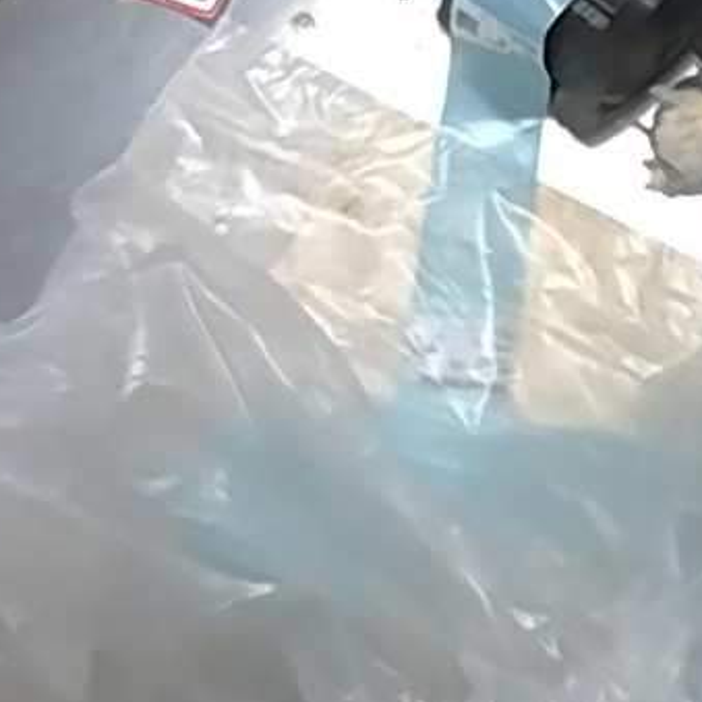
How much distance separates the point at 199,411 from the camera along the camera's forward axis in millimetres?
506

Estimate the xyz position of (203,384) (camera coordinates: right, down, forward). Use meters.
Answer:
(-0.061, 0.012, 0.507)

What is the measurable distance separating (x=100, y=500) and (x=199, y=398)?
2.20 inches

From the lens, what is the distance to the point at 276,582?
522 millimetres

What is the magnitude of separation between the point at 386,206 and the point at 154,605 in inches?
10.03

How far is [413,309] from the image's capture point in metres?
0.66

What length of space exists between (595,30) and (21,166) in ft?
1.13

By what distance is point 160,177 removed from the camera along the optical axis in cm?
68.9

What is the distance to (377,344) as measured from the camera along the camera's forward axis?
2.148ft

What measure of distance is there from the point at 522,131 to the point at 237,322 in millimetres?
248

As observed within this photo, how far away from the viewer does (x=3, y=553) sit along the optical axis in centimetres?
55.1

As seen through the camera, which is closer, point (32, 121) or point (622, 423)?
point (622, 423)

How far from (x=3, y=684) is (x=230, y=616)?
0.13 m

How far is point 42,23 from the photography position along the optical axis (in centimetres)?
71.2

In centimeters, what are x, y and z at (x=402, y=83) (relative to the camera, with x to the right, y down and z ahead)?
(3.1, -16.0, 69.0)

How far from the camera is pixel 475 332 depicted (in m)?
0.65

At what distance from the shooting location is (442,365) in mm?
649

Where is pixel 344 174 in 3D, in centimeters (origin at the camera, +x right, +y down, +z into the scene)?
(-0.4, -10.3, 67.7)

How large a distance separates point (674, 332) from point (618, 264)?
0.05 m
